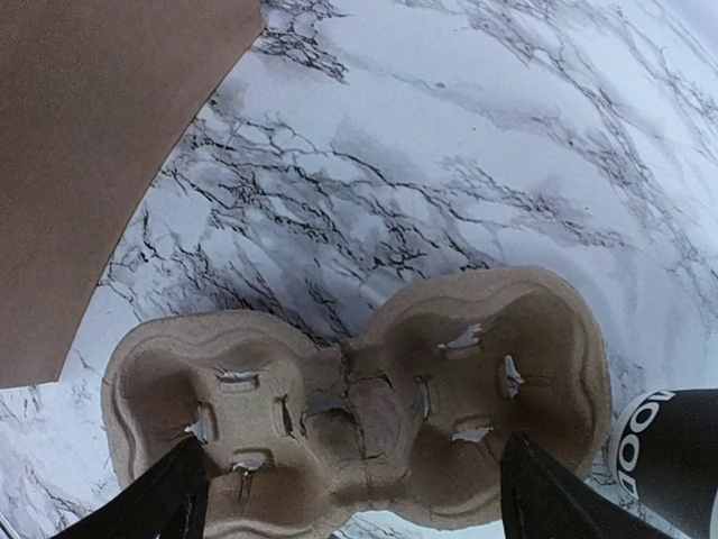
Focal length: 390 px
> I'd like the distance from the camera to the tan moulded-pulp cup carrier at column 359, row 404. Use cm.
13.7
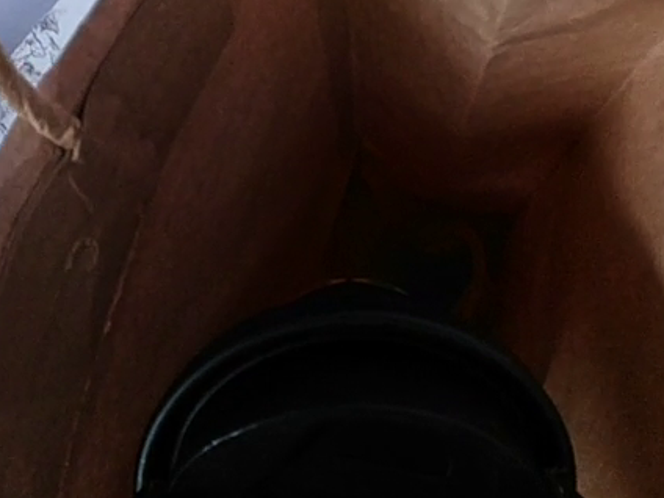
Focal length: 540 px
> I'd like the distance from the camera to the takeout coffee at column 359, row 433. Use cm.
7.8
